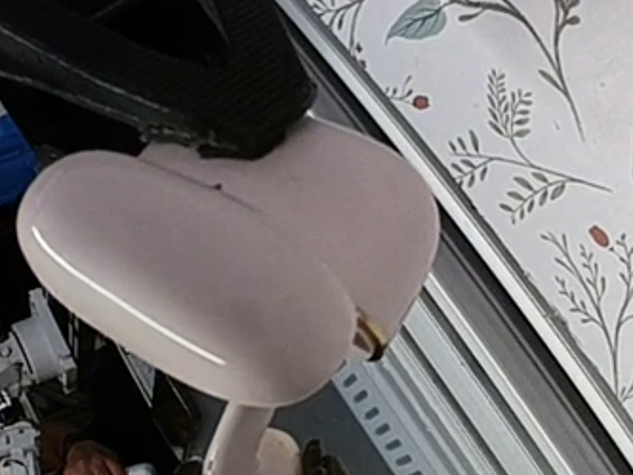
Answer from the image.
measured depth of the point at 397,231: 0.096 m
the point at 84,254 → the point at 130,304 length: 0.009 m
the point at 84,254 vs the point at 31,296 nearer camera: the point at 84,254
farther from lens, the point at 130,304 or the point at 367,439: the point at 367,439
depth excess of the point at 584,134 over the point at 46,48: 0.094 m
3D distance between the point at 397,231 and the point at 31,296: 1.054 m
